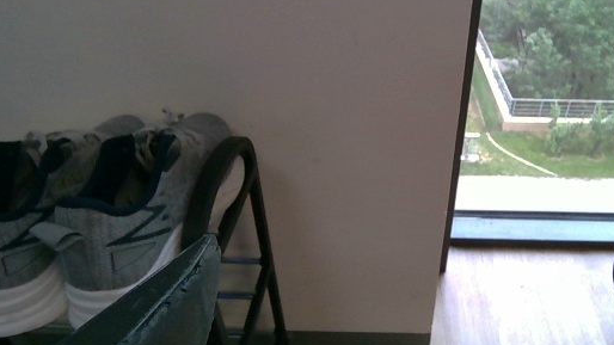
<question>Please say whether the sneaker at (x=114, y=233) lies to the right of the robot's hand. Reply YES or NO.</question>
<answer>NO</answer>
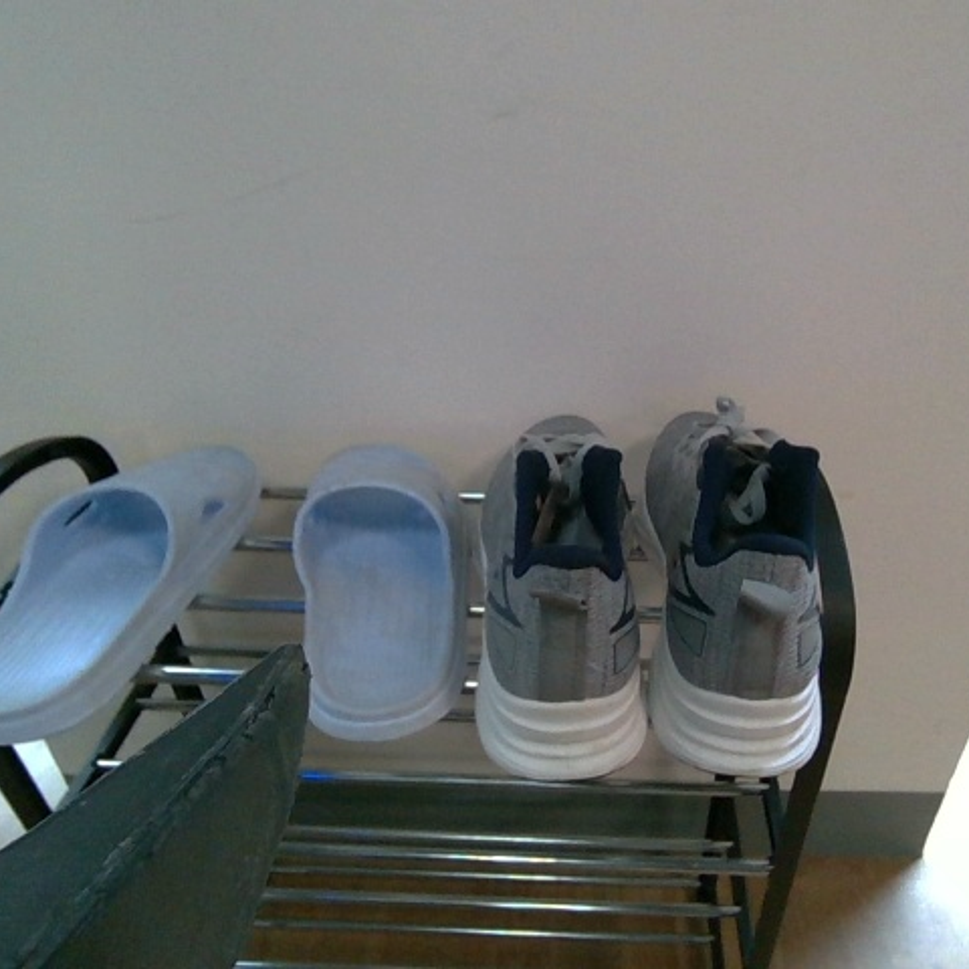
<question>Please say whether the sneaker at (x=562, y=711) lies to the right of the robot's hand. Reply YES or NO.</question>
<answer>NO</answer>
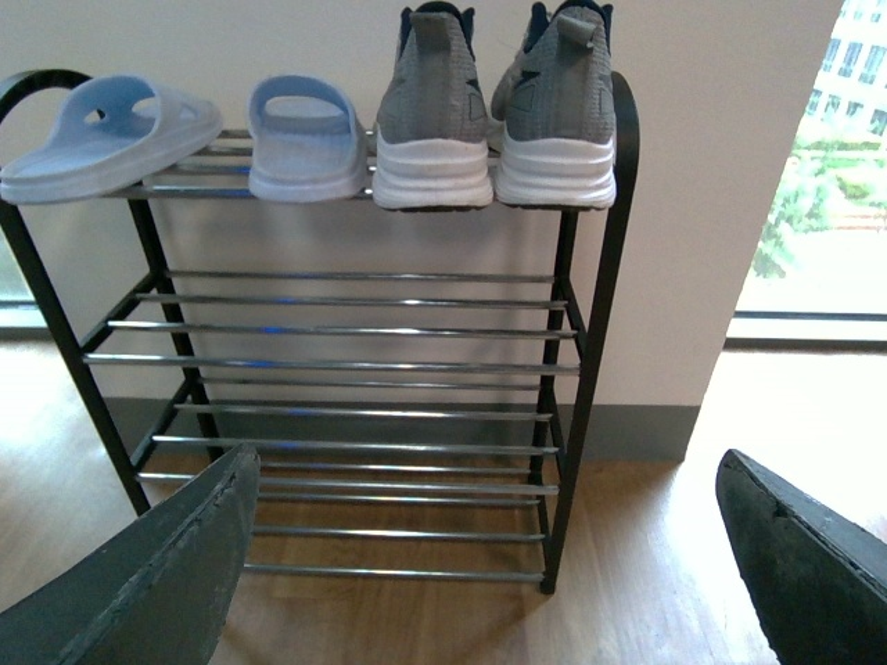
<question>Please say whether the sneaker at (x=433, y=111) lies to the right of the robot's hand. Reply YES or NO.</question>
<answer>NO</answer>
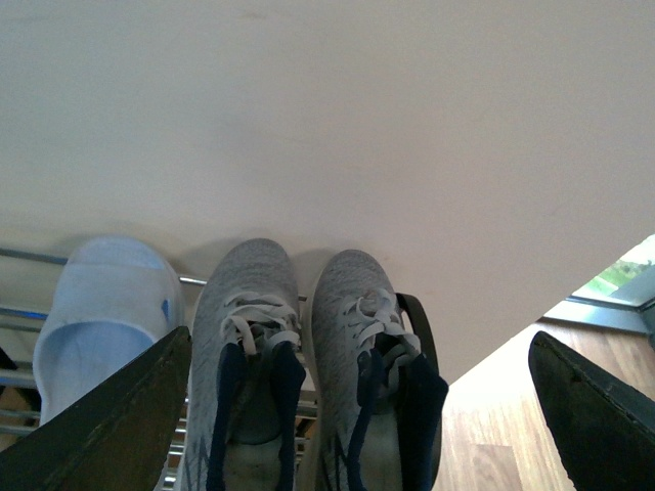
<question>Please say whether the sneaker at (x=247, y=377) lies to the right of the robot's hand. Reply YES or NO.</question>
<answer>NO</answer>
